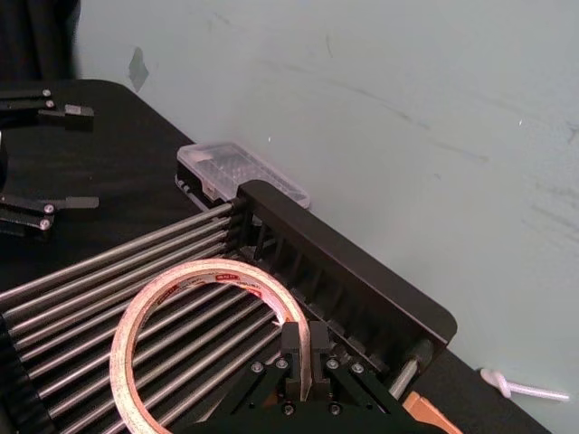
depth at the surface at [339, 74] - 36 cm
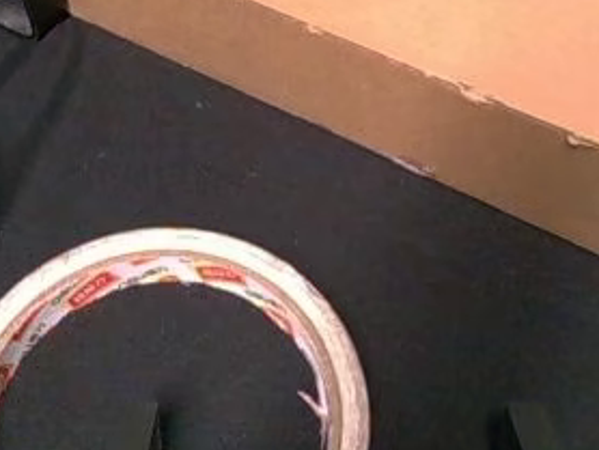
depth at the surface at [16, 261] - 21 cm
